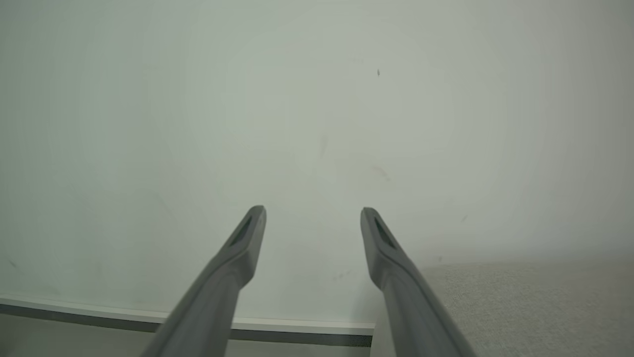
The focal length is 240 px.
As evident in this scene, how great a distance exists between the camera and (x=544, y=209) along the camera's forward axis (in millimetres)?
425

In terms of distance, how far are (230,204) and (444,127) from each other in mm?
400

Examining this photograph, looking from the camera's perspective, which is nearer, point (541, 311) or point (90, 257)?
point (541, 311)

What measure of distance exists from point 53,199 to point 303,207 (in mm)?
523

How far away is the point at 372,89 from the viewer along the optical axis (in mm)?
370

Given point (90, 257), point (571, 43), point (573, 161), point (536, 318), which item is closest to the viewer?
point (536, 318)

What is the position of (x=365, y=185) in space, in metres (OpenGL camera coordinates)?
(0.091, 0.022, -0.431)

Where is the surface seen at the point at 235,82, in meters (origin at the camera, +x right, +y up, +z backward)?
(-0.124, 0.183, -0.378)

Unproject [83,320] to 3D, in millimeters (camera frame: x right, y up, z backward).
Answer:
(-602, -320, -602)

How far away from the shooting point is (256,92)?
15.05 inches

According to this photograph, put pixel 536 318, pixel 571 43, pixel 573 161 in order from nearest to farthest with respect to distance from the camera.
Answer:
pixel 536 318 → pixel 571 43 → pixel 573 161

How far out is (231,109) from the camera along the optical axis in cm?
39.4

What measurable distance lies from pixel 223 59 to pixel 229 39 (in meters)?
0.03

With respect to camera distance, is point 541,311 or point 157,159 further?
point 157,159

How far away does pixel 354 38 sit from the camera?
1.133 feet

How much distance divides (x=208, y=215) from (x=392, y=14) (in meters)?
0.46

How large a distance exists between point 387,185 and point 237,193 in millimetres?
277

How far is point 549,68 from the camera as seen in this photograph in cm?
33.9

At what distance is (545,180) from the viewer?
404 mm

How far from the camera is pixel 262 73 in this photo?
371 millimetres

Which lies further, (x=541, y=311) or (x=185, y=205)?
(x=185, y=205)

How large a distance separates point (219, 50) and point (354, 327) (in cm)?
60.9

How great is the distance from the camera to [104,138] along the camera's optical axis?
16.72 inches
